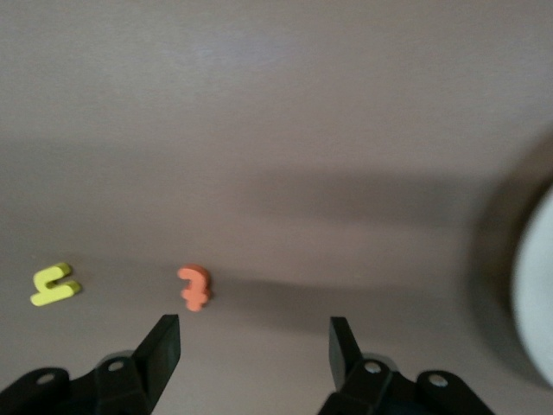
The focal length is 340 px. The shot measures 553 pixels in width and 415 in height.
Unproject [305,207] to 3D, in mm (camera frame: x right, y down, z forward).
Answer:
(17, -1, 209)

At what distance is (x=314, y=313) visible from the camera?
227mm

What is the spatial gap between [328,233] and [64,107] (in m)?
0.183

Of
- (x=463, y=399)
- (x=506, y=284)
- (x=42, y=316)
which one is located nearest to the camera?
(x=463, y=399)

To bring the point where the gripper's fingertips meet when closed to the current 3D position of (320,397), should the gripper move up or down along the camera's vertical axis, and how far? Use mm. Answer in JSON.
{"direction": "down", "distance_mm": 78}

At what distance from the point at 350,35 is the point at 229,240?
14.1cm

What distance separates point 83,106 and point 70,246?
9.5cm

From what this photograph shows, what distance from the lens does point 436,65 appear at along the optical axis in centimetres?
18.4

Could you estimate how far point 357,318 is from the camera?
8.86 inches

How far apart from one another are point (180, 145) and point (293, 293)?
0.394 feet

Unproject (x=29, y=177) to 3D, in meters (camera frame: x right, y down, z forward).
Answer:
(-0.164, -0.021, 0.219)

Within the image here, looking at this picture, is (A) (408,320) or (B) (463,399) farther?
(A) (408,320)

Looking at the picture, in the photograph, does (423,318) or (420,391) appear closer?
(420,391)

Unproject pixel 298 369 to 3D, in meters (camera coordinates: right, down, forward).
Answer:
(0.014, 0.115, 0.239)

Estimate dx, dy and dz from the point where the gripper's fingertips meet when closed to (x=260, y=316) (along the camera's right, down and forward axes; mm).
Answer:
(-2, 15, 67)

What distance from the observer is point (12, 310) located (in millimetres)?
246

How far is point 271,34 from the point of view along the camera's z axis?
0.612 ft

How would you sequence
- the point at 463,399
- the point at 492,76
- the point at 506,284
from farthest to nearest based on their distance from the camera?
the point at 506,284 > the point at 492,76 > the point at 463,399

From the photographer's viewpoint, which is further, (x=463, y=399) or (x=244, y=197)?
(x=244, y=197)

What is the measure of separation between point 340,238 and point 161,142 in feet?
0.417

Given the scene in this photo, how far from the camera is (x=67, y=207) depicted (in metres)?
0.222

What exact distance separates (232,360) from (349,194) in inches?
5.74

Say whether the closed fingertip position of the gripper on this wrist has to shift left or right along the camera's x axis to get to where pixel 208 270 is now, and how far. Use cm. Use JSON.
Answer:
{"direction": "left", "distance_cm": 3.6}

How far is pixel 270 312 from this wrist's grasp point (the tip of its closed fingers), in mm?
66

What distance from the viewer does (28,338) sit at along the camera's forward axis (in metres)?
0.251

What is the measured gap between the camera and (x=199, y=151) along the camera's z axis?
206 mm

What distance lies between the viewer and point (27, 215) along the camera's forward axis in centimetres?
22.6
